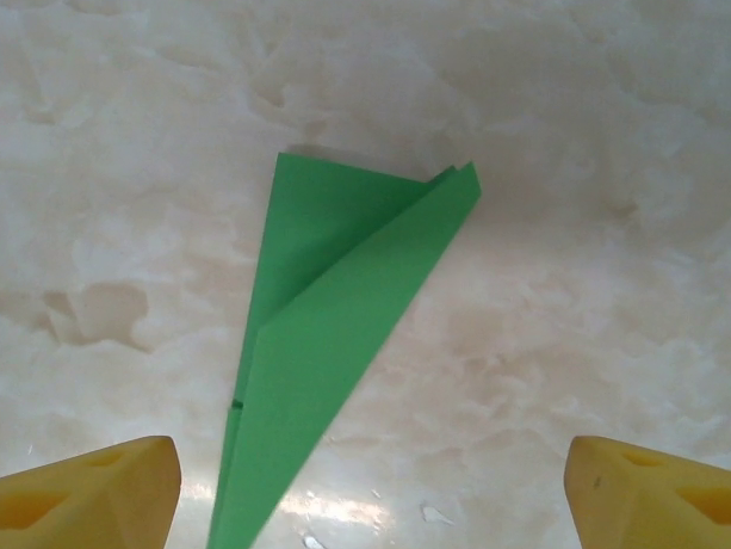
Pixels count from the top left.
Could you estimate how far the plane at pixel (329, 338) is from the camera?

about 17.4cm

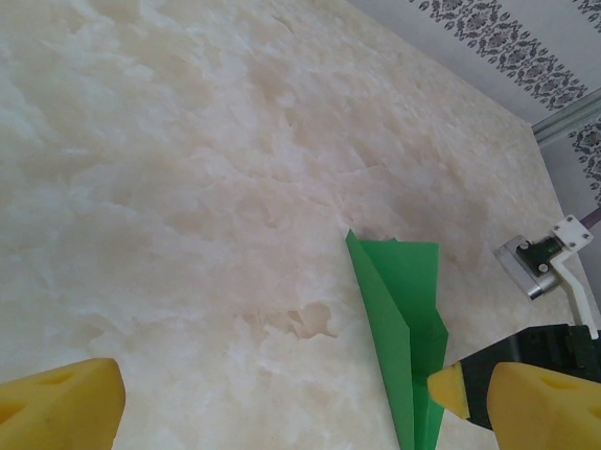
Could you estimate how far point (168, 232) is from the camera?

about 26.1cm

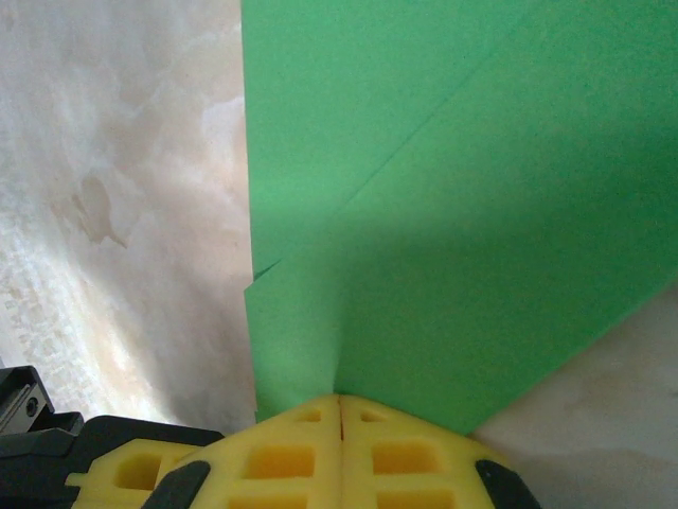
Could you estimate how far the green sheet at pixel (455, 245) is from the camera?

about 6.3cm

